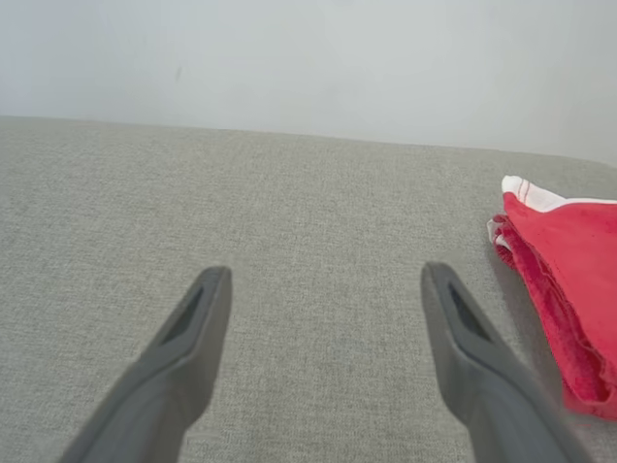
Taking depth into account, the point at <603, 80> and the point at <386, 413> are 51.6 centimeters apart.
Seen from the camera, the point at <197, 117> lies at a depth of 60.4 centimeters.
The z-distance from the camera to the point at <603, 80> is 52.9 centimeters.
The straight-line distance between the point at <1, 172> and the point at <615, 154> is 64.6 centimeters.
